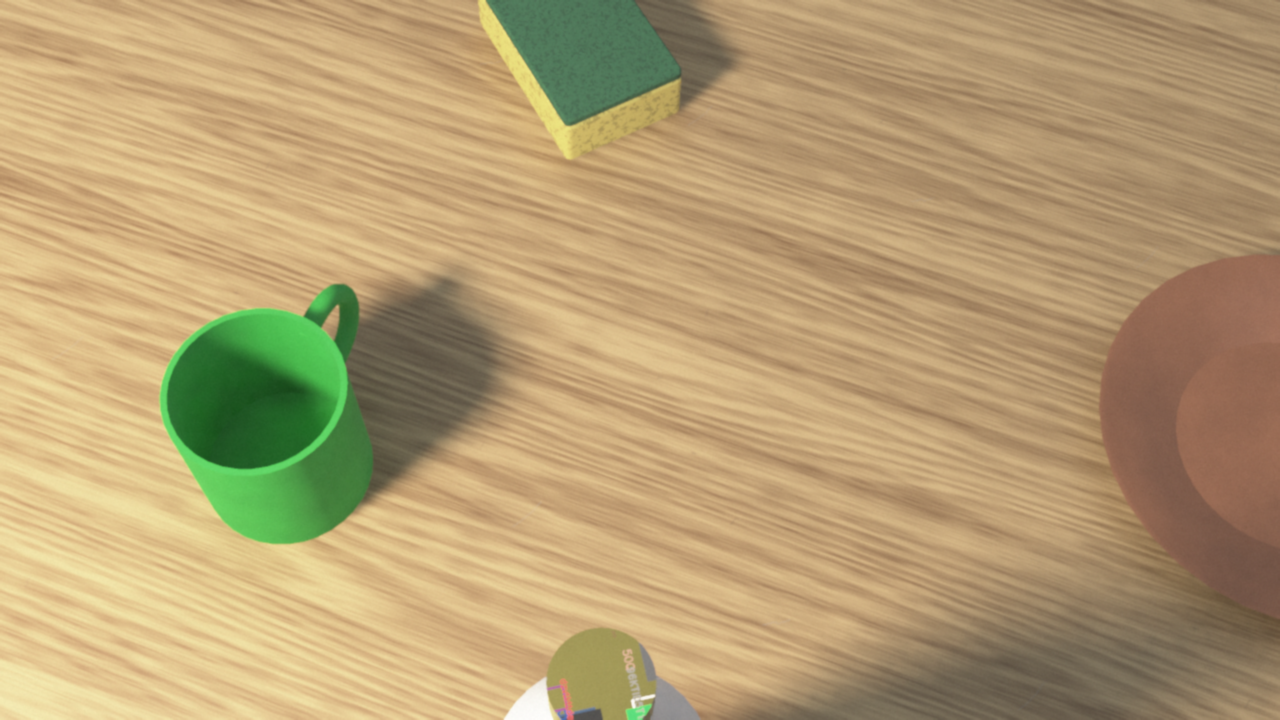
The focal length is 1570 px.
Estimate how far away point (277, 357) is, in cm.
75.5
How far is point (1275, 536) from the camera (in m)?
0.765
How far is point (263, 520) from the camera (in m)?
0.729
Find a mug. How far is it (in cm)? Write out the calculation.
Position in the image: (270, 415)
Opposite edges: (246, 310), (311, 539)
Span in pixels = √((311 − 246)² + (539 − 310)²) = 238 px
Physical span ≈ 11.6 cm
Depth = focal length × physical span ÷ span in pixels = 1570 × 11.6 ÷ 238 = 76.5 cm
